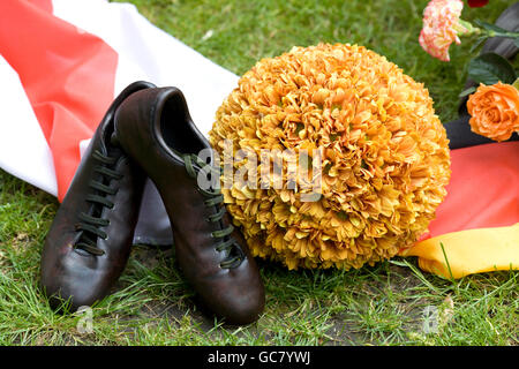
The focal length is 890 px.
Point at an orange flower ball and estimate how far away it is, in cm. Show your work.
Location: (351, 162)
Edge pixels: (238, 85), (427, 226)
Size in pixels = √((427 − 238)² + (226 − 85)²) = 236 px
Actual size ≈ 25.7 cm
Depth = focal length × actual size / size in pixels = 890 × 25.7 / 236 = 96.9 cm
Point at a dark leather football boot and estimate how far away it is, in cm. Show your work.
Location: (192, 203)
Edge pixels: (141, 92), (247, 323)
Size in pixels = √((247 − 141)² + (323 − 92)²) = 254 px
Actual size ≈ 28.1 cm
Depth = focal length × actual size / size in pixels = 890 × 28.1 / 254 = 98.5 cm
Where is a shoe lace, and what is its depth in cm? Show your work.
Location: (218, 215)
Edge pixels: (194, 155), (235, 266)
Size in pixels = √((235 − 194)² + (266 − 155)²) = 118 px
Actual size ≈ 13.2 cm
Depth = focal length × actual size / size in pixels = 890 × 13.2 / 118 = 99.6 cm
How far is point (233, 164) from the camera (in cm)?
98.0
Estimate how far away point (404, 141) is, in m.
0.96
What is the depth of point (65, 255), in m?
1.00
